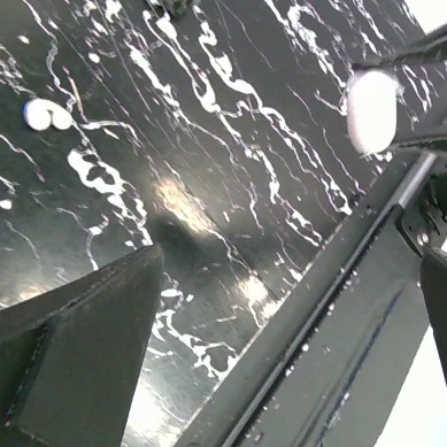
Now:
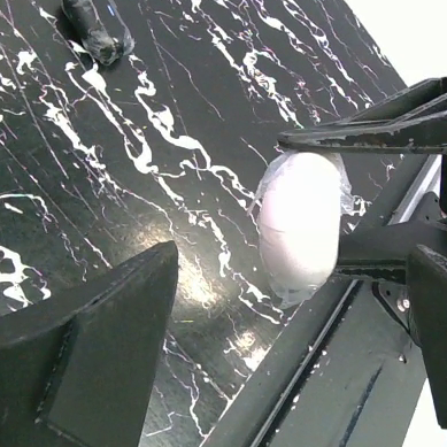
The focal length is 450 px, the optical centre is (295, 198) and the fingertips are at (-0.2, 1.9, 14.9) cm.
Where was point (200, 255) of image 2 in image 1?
[255, 183]
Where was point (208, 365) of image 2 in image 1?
[262, 273]
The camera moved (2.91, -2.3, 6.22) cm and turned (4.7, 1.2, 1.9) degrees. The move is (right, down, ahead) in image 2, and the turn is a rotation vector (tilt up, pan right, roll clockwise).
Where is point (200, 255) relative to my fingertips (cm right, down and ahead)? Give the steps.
In image 1: (255, 183)
Lens distortion: small
Corrected for the turn = (255, 183) rotated by (-4.7, -1.2, -1.9) degrees = (246, 221)
Parallax in x = 246 - 200 = 46 px
Pixels from centre = 246 - 295 = -49 px
Depth = (focal length * move right - pixels from centre * move ahead) / parallax = (450 * 2.91 - (-49) * 6.22) / 46 = (1309.5 - (-304.78)) / 46 = 1614.28 / 46 = 35.1 cm
Right of the camera = (x - centre x) * depth / focal length = (200 - 295) * 35.1 / 450 = -7.4 cm
Down from the camera = (y - centre y) * depth / focal length = (255 - 198) * 35.1 / 450 = 4.4 cm
Offset = (right, down, depth) - fingertips = (-7.4, 4.4, 35.1) - (-0.2, 1.9, 14.9) = (-7.2, 2.5, 20.2) cm
Would the fingertips close on that exact spot? no
